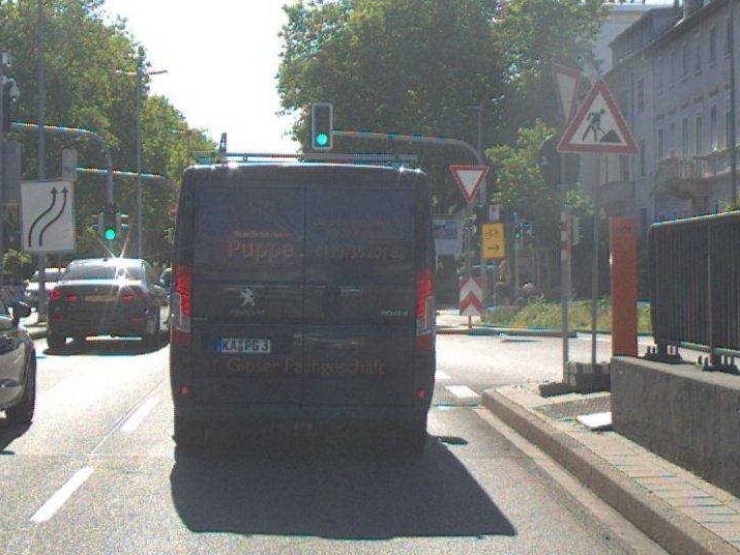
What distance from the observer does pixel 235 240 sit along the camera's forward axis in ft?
40.2

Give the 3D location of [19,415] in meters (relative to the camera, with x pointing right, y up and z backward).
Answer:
(-3.02, -1.13, -14.33)

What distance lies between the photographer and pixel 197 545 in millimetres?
8823

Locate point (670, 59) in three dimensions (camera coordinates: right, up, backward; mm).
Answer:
(13860, 9561, -77302)

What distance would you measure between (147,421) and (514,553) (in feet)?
22.9

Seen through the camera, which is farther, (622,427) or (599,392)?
(599,392)

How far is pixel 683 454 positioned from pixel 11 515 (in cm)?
441

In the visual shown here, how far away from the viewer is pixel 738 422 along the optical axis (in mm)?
9811

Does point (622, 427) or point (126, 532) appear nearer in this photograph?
point (126, 532)

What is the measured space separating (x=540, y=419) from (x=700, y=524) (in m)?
5.38

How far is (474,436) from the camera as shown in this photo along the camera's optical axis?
46.6 ft

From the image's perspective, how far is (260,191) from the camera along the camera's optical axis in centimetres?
1229

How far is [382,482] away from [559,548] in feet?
8.63

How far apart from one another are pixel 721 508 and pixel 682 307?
3.58 meters

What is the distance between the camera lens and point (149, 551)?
8.67m

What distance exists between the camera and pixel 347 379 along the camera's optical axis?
40.3 ft

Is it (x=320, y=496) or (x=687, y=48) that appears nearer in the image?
(x=320, y=496)

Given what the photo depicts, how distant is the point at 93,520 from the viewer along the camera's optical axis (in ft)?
31.3

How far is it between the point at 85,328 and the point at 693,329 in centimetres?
1587

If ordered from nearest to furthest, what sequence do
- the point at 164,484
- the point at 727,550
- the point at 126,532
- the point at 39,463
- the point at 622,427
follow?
the point at 727,550 < the point at 126,532 < the point at 164,484 < the point at 39,463 < the point at 622,427

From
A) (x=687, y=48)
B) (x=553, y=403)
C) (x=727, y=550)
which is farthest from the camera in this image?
(x=687, y=48)

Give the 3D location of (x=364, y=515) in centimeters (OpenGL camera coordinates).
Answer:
(-3, -134, -993)

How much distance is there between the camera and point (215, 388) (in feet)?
40.1
